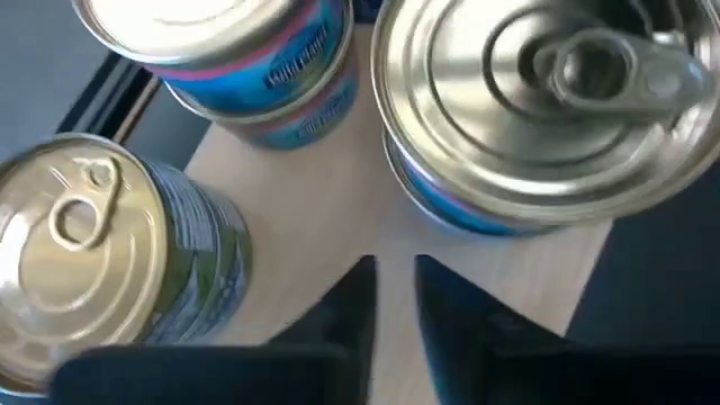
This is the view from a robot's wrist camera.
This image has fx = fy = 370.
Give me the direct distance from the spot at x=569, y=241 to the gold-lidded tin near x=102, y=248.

They're about 0.183 metres apart.

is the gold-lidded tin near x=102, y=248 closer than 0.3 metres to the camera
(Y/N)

Y

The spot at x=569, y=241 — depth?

Roughly 0.160 metres.

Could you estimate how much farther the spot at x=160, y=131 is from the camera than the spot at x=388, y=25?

Looks like 0.265 metres.

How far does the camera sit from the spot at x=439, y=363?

It's 0.078 metres away.

